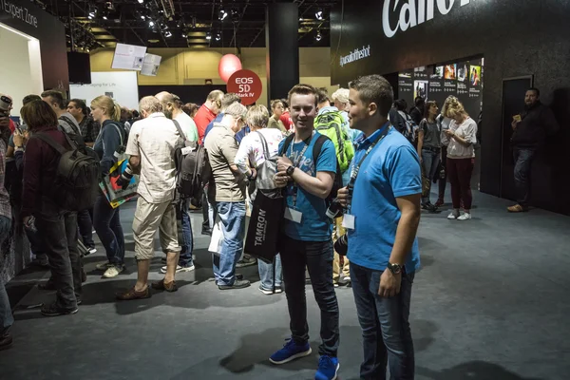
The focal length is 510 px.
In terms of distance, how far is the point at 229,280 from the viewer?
431 cm

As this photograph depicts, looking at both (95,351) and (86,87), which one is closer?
(95,351)

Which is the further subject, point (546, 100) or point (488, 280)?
point (546, 100)

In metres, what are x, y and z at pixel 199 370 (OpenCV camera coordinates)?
(-0.48, 1.01, 2.87)

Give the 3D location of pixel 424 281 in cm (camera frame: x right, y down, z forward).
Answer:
(118, 78, 433)

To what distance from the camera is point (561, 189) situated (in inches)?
270

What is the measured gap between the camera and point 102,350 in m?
3.19

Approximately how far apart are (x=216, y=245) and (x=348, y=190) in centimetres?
220

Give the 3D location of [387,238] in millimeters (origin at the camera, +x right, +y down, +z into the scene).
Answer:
(412, 197, 2057)

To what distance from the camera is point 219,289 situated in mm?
4316

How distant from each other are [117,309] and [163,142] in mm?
1319

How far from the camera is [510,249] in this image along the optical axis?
5227mm

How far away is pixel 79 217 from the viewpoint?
5328 mm

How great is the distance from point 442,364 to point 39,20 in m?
9.42

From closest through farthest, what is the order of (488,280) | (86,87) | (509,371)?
(509,371), (488,280), (86,87)

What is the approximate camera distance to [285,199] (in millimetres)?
2719

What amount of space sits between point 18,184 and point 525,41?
6823 millimetres

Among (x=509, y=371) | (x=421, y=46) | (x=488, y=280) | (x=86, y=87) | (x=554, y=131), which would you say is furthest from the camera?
(x=86, y=87)

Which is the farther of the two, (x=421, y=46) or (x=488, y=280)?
(x=421, y=46)

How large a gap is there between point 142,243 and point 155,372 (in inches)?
50.8

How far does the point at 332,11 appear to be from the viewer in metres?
15.4

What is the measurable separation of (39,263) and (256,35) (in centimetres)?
2067

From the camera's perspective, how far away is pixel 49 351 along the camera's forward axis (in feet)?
10.5
